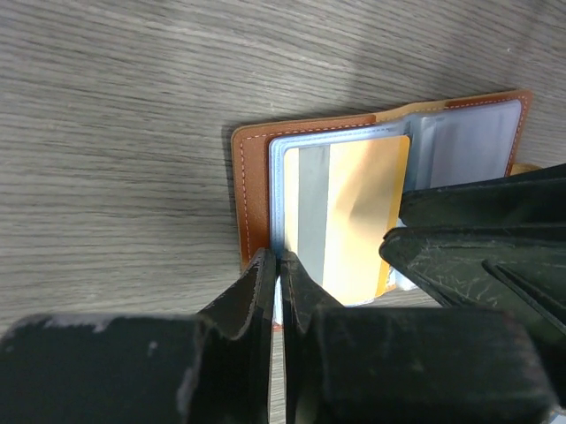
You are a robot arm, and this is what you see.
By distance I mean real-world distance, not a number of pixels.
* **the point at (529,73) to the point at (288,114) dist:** 13.4 centimetres.
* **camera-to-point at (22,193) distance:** 10.7 centimetres.
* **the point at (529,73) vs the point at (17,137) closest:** The point at (17,137).
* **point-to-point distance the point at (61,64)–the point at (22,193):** 4.1 centimetres.
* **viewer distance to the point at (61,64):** 9.7 centimetres.
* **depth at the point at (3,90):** 9.4 centimetres.
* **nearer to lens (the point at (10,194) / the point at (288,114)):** The point at (10,194).
